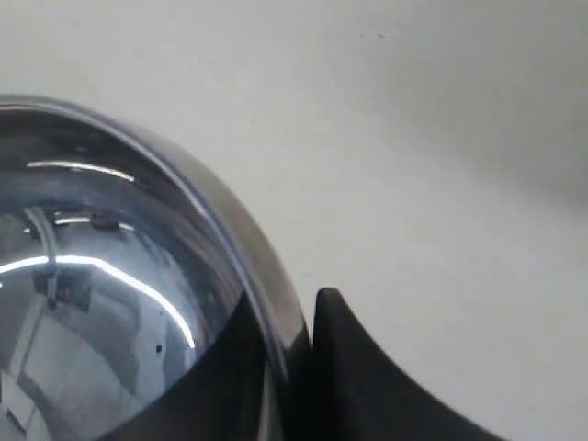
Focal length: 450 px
| farther one between the surface at (256, 16) and the surface at (392, 81) | The surface at (256, 16). |
| farther from viewpoint the surface at (83, 78) vs the surface at (562, 337) | The surface at (83, 78). |
| the surface at (293, 212) farther than the surface at (427, 352) by | 0.047 meters. |
| the surface at (585, 119) distance from viewpoint | 0.238 meters. |
| 3D dist the surface at (83, 78) to the surface at (256, 16) | 0.154 meters. |
| est. distance the surface at (585, 119) to the surface at (293, 212) | 0.165 meters. |
| d(the surface at (392, 81), the surface at (562, 337)) | 0.167 meters. |
